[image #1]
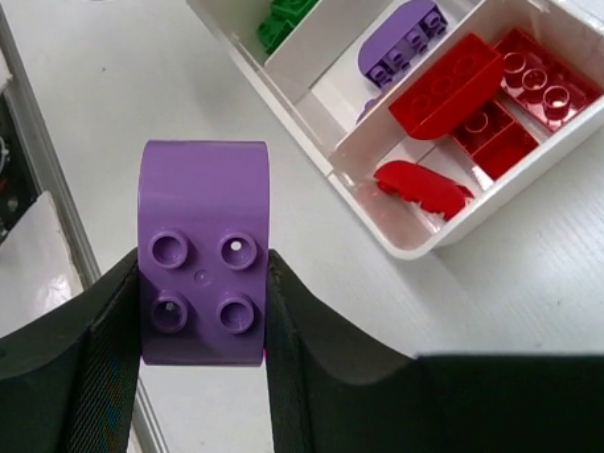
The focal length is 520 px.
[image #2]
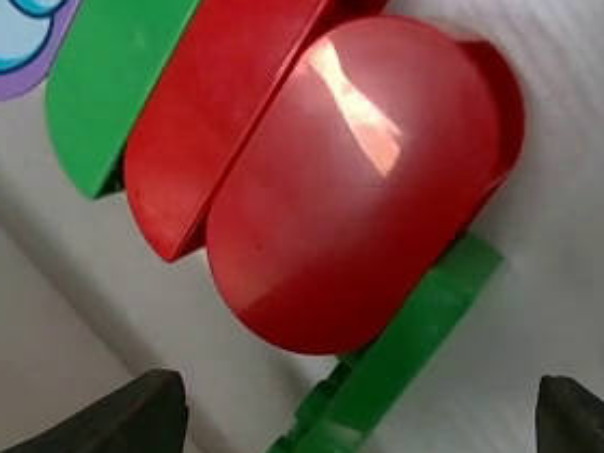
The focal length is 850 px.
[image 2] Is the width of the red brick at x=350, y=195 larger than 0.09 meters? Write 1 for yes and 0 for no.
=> 0
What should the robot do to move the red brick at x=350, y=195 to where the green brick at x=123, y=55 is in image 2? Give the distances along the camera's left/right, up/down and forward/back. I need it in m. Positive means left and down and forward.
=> [0.040, -0.025, 0.005]
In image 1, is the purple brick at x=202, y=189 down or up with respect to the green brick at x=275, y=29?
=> down
